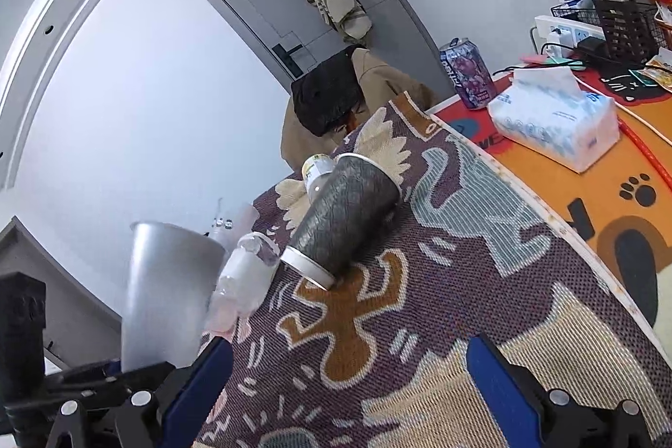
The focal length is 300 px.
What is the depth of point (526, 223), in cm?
21.7
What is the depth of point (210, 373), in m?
0.090
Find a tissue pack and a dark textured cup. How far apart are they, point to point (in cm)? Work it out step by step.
Tissue pack: at (553, 120), depth ≈ 21.0 cm
Dark textured cup: at (344, 223), depth ≈ 29.4 cm
Offset across the image ≈ 22.0 cm
Depth offset = 29.4 − 21.0 = 8.4 cm
Straight-line distance = √(offset across the image² + depth offset²) = √(22.0² + 8.4²) = 23.5 cm
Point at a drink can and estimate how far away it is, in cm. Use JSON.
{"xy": [469, 74], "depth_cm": 35.6}
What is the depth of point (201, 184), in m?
1.745
